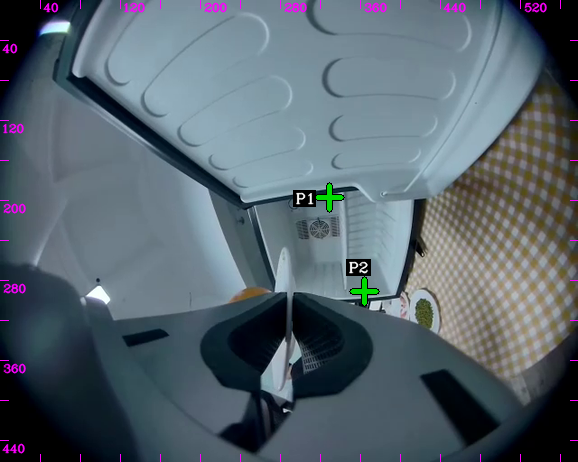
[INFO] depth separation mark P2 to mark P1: 10 centimetres.
